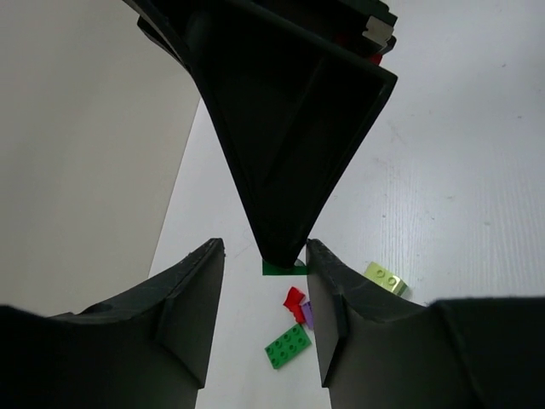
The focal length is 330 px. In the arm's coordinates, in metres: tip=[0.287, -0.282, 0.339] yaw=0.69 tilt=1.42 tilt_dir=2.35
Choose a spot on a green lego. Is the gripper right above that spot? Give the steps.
Green lego: pixel (294, 340)
Spot straight below the gripper: (413, 334)
Offset right in the image ≈ -0.153 m
Offset up in the image ≈ 0.003 m
Image right, in the arm's axes = (cos(yaw), sin(yaw)) = (cos(0.69), sin(0.69)) = (0.771, 0.637)
Image up, in the arm's axes = (-sin(yaw), cos(yaw)) = (-0.637, 0.771)
Move = offset right · image right + offset up · image up = -0.153 · (0.771, 0.637) + 0.003 · (-0.637, 0.771) = (-0.120, -0.095) m
New position = tip + move = (0.287, -0.282) + (-0.120, -0.095) = (0.167, -0.377) m
Distance to move = √((-0.120)² + (-0.095)²) = 0.153 m
Lined up (within 0.02 m)? 0.153 ≥ 0.02, so no
